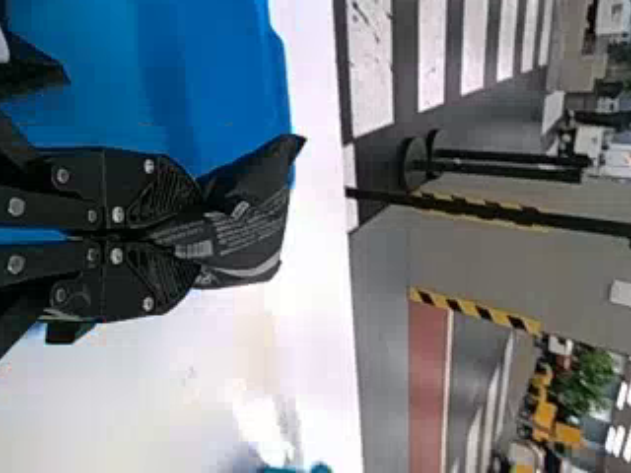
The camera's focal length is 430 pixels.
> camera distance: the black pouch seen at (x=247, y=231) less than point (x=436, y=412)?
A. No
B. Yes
B.
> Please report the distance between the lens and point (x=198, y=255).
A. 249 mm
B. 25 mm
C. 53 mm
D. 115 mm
A.
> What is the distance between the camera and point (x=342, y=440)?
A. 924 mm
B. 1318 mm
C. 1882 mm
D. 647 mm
D.
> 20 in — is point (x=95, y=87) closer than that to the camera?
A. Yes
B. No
A.
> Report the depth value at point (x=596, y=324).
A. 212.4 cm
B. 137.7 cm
A.
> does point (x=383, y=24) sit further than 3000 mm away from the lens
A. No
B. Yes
A.
